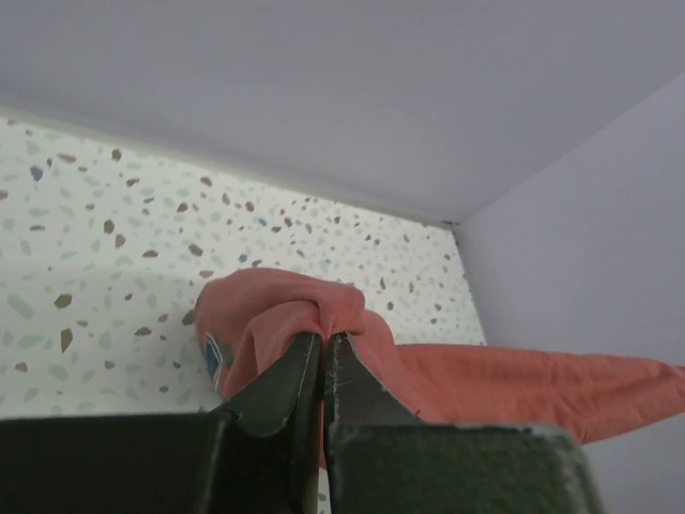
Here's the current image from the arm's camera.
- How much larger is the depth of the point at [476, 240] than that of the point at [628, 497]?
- ~31.7 centimetres
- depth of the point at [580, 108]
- ~74.5 centimetres
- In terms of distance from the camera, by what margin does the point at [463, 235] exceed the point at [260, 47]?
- ~51.1 centimetres
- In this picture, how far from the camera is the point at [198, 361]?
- ~52.4 centimetres
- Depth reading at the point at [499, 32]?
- ~57.5 centimetres
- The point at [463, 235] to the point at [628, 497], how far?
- ~60.8 centimetres
